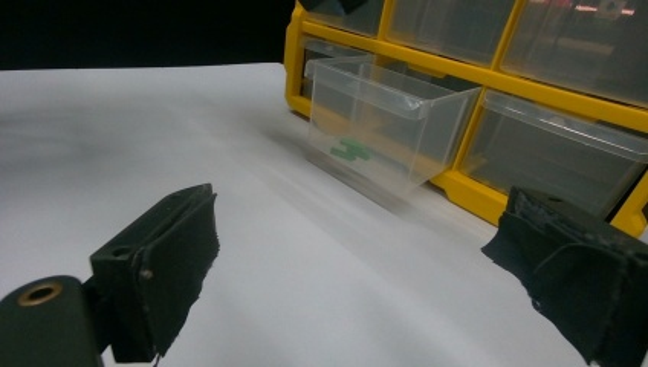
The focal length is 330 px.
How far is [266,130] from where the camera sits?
40.8 cm

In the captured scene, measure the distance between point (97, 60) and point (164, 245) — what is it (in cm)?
61.3

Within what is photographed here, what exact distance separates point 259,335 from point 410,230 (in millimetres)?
149

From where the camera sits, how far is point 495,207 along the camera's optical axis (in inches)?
11.31

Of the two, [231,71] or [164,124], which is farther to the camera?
[231,71]

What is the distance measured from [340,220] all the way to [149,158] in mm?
194

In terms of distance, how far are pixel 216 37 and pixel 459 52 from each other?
0.502m

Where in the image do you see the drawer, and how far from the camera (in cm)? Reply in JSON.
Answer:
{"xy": [390, 129], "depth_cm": 25.3}

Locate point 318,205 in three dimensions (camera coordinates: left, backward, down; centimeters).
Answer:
(0.4, -28.5, 1.9)

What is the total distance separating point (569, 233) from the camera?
0.072 m

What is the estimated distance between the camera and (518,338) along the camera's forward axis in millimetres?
194

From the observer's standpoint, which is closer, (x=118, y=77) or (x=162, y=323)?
(x=162, y=323)

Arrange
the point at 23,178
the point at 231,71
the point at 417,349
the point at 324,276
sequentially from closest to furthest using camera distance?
the point at 417,349 < the point at 324,276 < the point at 23,178 < the point at 231,71

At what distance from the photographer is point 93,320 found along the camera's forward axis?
6.2cm

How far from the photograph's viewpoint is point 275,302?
7.64 inches

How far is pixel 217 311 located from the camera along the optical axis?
184 mm

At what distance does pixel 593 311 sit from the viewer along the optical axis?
6.6 cm

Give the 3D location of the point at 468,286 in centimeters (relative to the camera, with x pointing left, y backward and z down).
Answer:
(-9.9, -22.5, 7.0)
